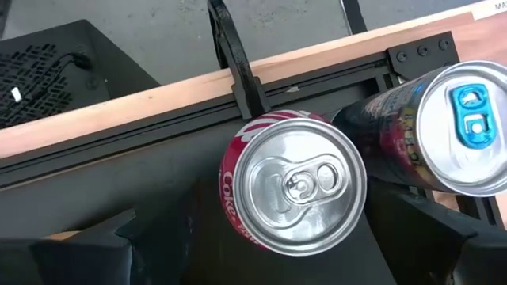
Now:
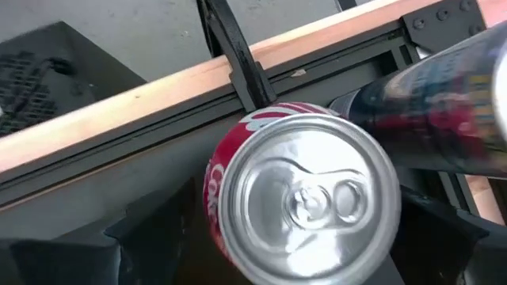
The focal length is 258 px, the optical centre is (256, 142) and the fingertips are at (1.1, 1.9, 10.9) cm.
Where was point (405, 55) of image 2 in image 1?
[388, 82]
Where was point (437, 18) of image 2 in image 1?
[418, 53]
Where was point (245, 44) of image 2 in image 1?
[247, 62]
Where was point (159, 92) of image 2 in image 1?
[168, 95]
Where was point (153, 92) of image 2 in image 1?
[163, 94]
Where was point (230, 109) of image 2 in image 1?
[230, 115]
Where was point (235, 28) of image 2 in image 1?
[239, 49]
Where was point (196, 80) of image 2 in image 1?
[202, 87]
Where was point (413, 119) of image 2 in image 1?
[371, 136]
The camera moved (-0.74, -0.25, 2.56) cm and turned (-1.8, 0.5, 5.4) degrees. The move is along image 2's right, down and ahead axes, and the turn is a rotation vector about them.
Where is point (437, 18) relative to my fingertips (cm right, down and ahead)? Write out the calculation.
Match in image 1: (418, 53)
Lens distortion: small
Corrected for the turn = (418, 53) rotated by (1.8, -0.5, -5.4) degrees = (407, 29)
Parallax in x = 407 - 437 = -30 px
Pixels from centre = 407 - 256 = 151 px
Depth = (focal length × move right - pixels from centre × move ahead) / parallax = (258 × (-0.74) - 151 × 2.56) / (-30) = (-190.92 - 386.56) / (-30) = -577.48 / (-30) = 19.2 cm
Right of the camera ≈ 13.6 cm
Down from the camera ≈ -9.5 cm
From the fingertips = (right, down, depth) - fingertips = (13.6, -9.5, 19.2) - (1.1, 1.9, 10.9) = (12.5, -11.4, 8.3) cm
If I closed now, would that point be between the fingertips? no
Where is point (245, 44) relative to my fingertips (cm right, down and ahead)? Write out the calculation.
Match in image 1: (247, 62)
Lens distortion: small
Corrected for the turn = (247, 62) rotated by (1.8, -0.5, -5.4) degrees = (237, 54)
Parallax in y = 54 - 44 = 10 px
Pixels from centre = 54 - 142 = -88 px
Depth = (focal length × move down - pixels from centre × move ahead) / parallax = (258 × (-0.25) - (-88) × 2.56) / 10 = (-64.5 - (-225.28)) / 10 = 160.78 / 10 = 16.1 cm
Right of the camera = (x - centre x) × depth / focal length = (245 - 256) × 16.1 / 258 = -0.7 cm
Down from the camera = (y - centre y) × depth / focal length = (44 - 142) × 16.1 / 258 = -6.1 cm
From the fingertips = (right, down, depth) - fingertips = (-0.7, -6.1, 16.1) - (1.1, 1.9, 10.9) = (-1.8, -8.0, 5.2) cm
If I closed now, would that point be between the fingertips? no
